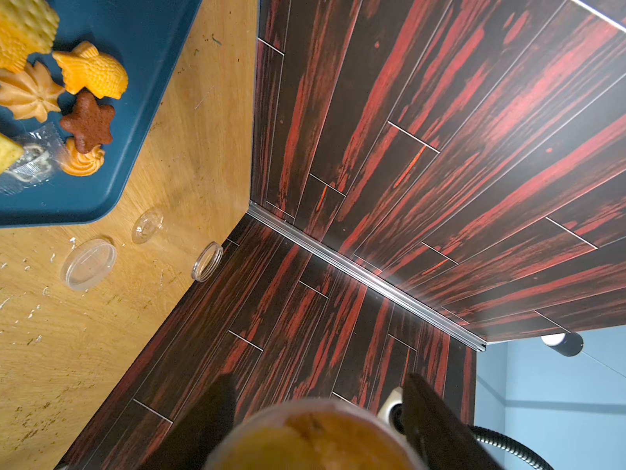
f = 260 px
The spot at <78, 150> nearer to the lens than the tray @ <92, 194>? Yes.
